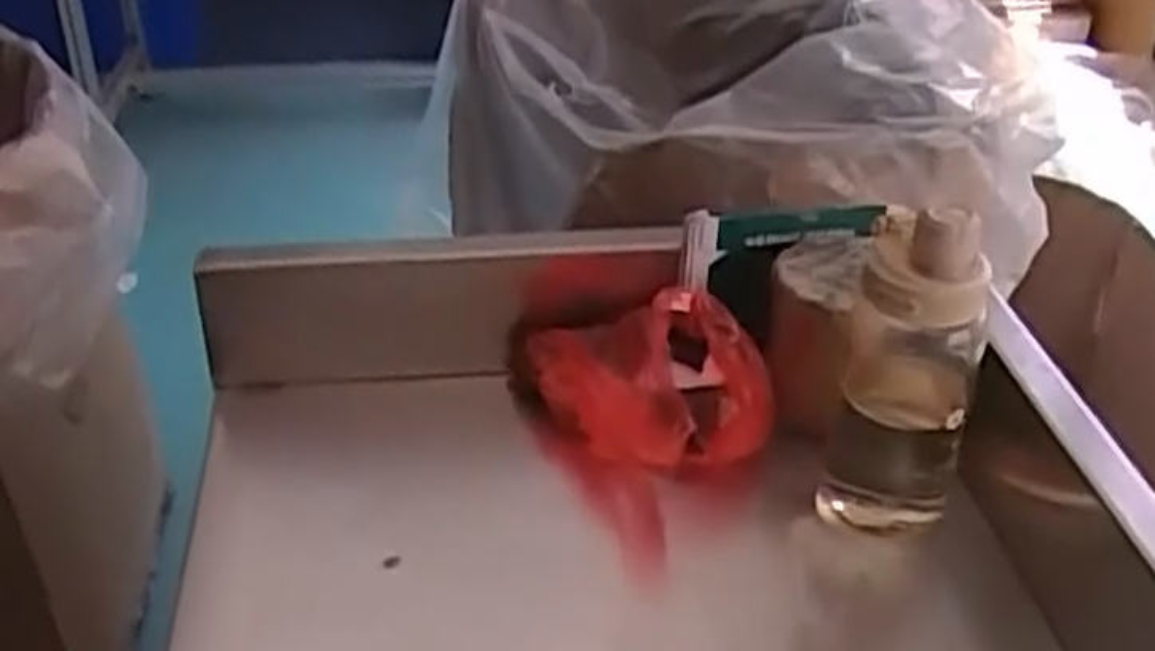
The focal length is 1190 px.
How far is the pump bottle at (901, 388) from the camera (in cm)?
72.5
